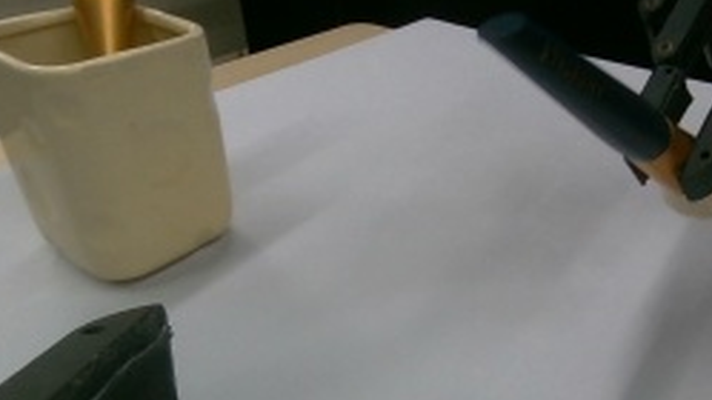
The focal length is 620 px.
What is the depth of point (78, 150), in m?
0.25
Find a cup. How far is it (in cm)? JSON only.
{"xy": [104, 144], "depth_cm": 25.7}
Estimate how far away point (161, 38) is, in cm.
30.0
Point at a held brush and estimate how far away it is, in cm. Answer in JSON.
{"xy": [579, 84], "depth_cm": 16.3}
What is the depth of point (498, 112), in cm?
48.6
